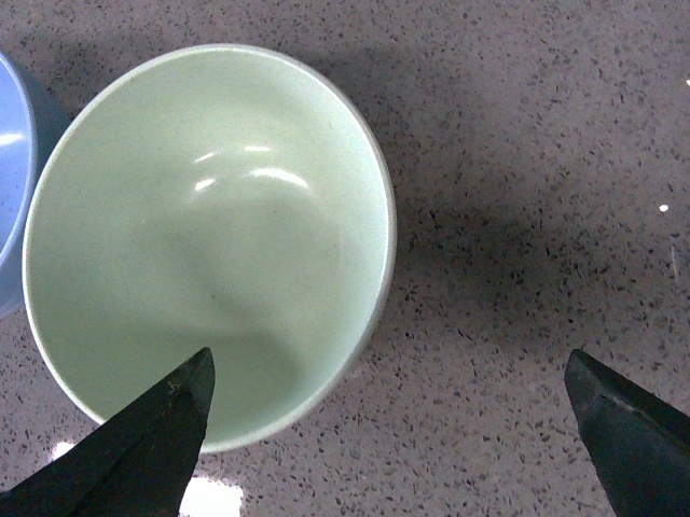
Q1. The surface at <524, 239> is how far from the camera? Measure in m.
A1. around 0.170 m

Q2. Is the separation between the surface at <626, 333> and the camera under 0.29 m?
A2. yes

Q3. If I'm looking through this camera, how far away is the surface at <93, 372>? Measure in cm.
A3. around 15.3 cm

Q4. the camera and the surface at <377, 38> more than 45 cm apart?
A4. no

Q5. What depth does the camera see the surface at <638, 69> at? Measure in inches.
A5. around 6.6 in

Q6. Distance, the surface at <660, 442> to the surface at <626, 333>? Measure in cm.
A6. around 9.8 cm

